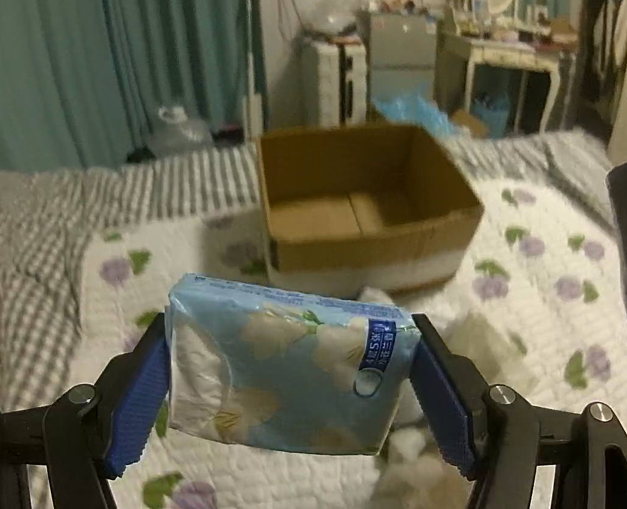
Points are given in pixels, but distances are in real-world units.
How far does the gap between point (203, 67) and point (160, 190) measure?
180.9 cm

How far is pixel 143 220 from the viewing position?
51.2 cm

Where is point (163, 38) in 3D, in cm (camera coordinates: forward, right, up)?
(183.6, -89.2, 129.3)

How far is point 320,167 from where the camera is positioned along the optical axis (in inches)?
19.06

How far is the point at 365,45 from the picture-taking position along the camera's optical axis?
67.72 inches

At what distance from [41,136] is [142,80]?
3.396ft

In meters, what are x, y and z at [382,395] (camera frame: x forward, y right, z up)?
(0.106, 0.021, -0.043)

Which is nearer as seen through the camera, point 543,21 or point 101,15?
point 101,15

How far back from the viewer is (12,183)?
586 millimetres

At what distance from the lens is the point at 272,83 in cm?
212.2

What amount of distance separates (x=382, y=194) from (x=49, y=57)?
1501 mm

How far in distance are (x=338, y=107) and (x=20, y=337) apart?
1845 millimetres

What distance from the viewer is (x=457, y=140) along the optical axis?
2.295 ft

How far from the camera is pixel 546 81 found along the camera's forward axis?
1.971m

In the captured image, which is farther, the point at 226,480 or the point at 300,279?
the point at 300,279

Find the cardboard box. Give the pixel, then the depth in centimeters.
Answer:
(366, 205), 51.0 centimeters

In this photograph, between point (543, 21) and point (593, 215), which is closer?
point (593, 215)

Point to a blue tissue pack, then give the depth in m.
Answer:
[287,374], 0.103 m

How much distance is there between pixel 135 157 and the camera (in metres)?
1.927
